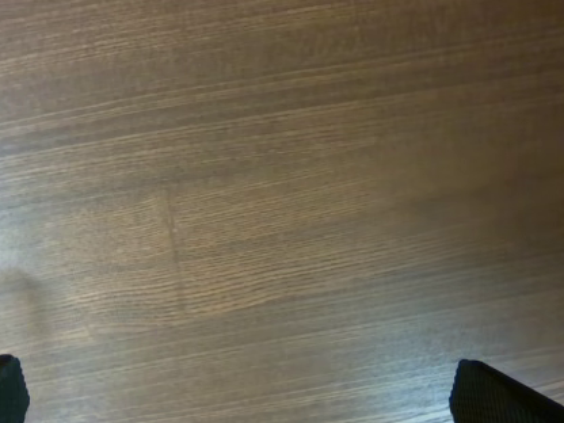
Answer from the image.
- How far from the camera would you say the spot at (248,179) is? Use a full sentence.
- Seen from the camera, the spot at (248,179) lies at a depth of 13.1 in.
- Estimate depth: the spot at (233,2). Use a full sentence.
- From the lens, the spot at (233,2) is about 12.9 in away.
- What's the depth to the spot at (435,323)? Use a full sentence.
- In this image, the depth of the spot at (435,323) is roughly 14.3 in.
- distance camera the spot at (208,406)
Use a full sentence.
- The depth of the spot at (208,406) is 13.3 in.
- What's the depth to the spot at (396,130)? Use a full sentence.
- As far as I can tell, the spot at (396,130) is 13.8 in from the camera.
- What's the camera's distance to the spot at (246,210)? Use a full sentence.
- The spot at (246,210) is at a depth of 13.2 in.
